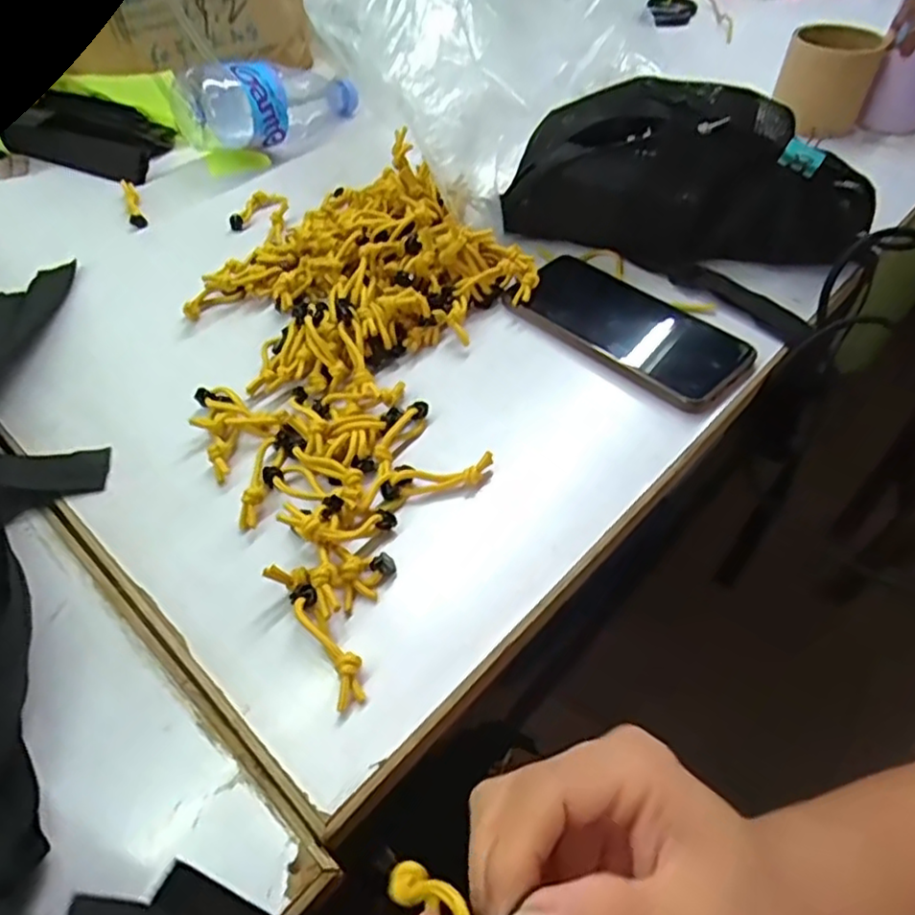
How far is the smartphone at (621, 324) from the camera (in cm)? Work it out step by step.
Opposite edges: (538, 271), (740, 378)
Physical size across the line of sight ~ 15.6 cm
Size in pixels = sqrt((740 - 538)**2 + (378 - 271)**2) = 229 px
Focal length ~ 640 px
Depth = focal length * physical size / size in pixels = 640 * 15.6 / 229 = 43.6 cm
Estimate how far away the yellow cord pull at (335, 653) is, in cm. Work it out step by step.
Opposite edges: (297, 587), (350, 708)
Physical size across the line of sight ~ 5.9 cm
Size in pixels = sqrt((350 - 297)**2 + (708 - 587)**2) = 132 px
Depth = focal length * physical size / size in pixels = 640 * 5.9 / 132 = 28.6 cm
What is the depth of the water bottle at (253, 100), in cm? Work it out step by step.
Opposite edges: (171, 105), (358, 105)
Physical size across the line of sight ~ 17.9 cm
Size in pixels = 358 - 171 = 187 px
Depth = focal length * physical size / size in pixels = 640 * 17.9 / 187 = 61.3 cm
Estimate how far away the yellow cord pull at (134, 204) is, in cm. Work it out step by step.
Opposite edges: (125, 180), (141, 229)
Physical size across the line of sight ~ 4.4 cm
Size in pixels = sqrt((141 - 125)**2 + (229 - 180)**2) = 52 px
Depth = focal length * physical size / size in pixels = 640 * 4.4 / 52 = 54.2 cm
